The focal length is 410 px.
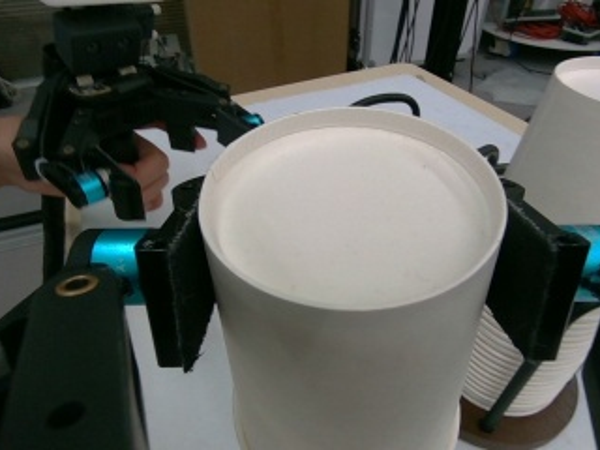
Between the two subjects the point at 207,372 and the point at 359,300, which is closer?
the point at 359,300

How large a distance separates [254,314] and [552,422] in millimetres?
241

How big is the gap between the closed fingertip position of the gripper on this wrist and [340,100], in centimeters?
51.8

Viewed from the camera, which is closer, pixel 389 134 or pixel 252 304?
pixel 252 304

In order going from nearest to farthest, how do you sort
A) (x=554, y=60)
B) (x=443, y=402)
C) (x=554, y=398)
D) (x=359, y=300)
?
1. (x=359, y=300)
2. (x=443, y=402)
3. (x=554, y=398)
4. (x=554, y=60)

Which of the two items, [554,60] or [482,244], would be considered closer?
[482,244]

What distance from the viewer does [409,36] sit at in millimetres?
1325

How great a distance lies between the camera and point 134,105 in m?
0.255

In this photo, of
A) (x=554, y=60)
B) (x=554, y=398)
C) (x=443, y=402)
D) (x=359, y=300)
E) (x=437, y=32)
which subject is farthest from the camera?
(x=554, y=60)

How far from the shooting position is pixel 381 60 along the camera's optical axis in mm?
2104

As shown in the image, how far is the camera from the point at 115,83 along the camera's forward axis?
0.247 m

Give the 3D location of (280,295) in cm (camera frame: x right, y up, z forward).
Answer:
(-0.3, -1.1, 6.5)

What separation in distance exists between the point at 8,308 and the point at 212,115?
44.56 inches

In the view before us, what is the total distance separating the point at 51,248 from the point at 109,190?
0.779ft

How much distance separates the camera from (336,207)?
3.28 inches

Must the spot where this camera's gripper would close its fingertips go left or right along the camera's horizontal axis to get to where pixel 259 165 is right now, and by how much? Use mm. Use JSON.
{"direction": "left", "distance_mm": 21}

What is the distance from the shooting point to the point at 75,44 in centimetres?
22.2

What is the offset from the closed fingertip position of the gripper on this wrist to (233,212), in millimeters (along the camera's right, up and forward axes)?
(-25, 9, -30)

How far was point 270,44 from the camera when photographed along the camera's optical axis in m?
1.896

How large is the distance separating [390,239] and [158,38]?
95.24 inches

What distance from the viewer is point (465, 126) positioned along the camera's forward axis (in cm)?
52.0

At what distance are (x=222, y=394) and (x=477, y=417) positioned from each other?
0.154 meters

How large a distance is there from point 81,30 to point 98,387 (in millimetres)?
231

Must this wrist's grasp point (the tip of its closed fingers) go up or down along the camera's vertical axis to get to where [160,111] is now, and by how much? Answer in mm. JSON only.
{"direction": "up", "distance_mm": 80}

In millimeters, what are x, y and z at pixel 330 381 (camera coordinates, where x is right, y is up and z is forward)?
(6, -29, 75)

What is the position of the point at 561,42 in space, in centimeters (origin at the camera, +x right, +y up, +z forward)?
(162.1, 113.3, 246.0)

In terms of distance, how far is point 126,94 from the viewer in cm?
24.7
